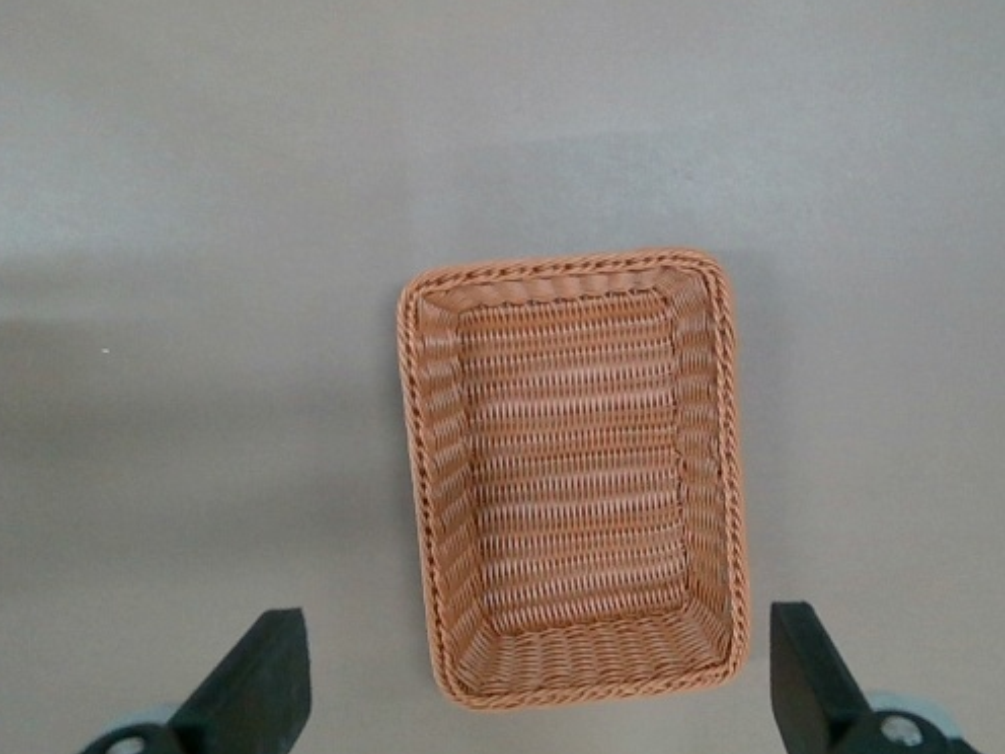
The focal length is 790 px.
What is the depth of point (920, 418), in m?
0.648
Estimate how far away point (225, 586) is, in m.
0.641
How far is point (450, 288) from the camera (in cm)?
57.6
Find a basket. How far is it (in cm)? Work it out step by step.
Location: (572, 380)
Opposite edges: (559, 257), (595, 697)
Size in pixels = sqrt((595 - 559)**2 + (697 - 257)**2) = 441 px
True size ~ 33.6 cm
Distance = focal length * true size / size in pixels = 790 * 33.6 / 441 = 60.2 cm
